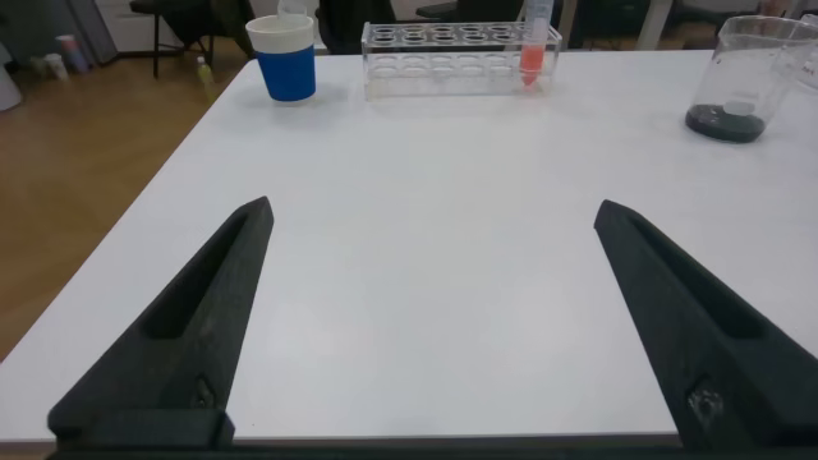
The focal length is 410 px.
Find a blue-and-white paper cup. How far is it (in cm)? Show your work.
Pixel: (279, 33)
Endpoints: (258, 60), (313, 56)
Size in the image = sqrt((313 - 258)**2 + (60 - 56)**2) = 55 px
Actual size ~ 6.3 cm
Depth = focal length * actual size / size in the image = 410 * 6.3 / 55 = 47.0 cm
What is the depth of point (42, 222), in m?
1.490
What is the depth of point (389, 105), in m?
0.510
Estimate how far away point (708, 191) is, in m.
0.374
